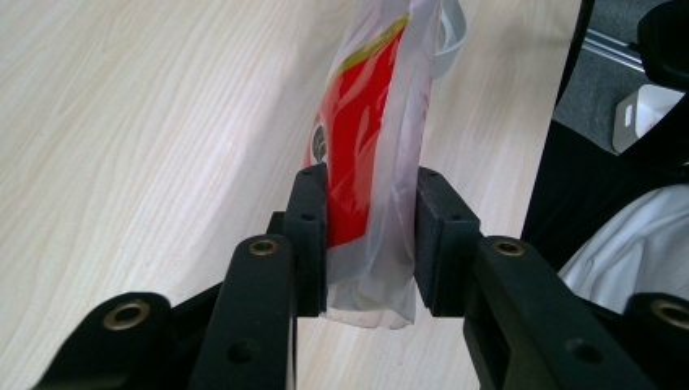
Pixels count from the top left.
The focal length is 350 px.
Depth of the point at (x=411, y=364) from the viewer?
0.284 m
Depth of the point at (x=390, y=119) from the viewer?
0.095 m
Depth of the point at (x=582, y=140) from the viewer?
0.440 m
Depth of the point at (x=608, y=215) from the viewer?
0.396 m
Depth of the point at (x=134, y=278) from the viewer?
0.284 m
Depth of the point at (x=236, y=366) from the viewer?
0.049 m
